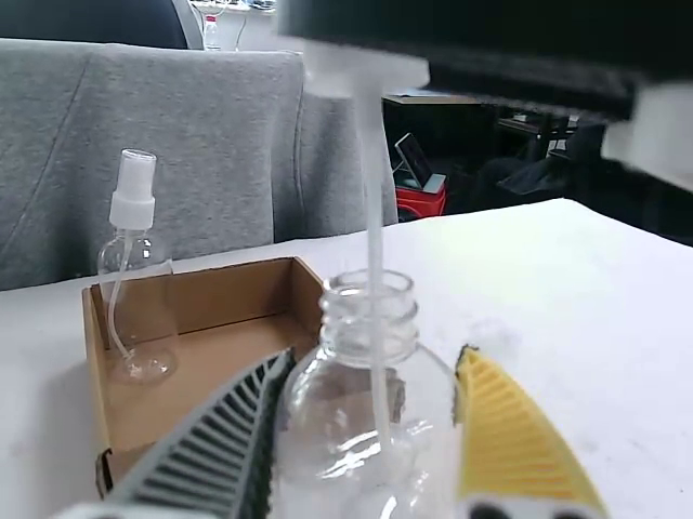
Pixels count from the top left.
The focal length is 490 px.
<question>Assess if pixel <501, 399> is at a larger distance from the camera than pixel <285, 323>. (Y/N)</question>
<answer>N.</answer>
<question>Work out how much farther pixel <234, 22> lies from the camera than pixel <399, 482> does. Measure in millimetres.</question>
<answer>2471</answer>
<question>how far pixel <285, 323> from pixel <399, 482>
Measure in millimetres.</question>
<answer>353</answer>
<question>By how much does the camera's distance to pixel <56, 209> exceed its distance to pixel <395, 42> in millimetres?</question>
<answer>402</answer>
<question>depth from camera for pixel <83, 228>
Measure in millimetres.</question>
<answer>492</answer>
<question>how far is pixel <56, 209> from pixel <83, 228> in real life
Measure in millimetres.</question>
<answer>30</answer>
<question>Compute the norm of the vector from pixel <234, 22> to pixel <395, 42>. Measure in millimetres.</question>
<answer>2852</answer>
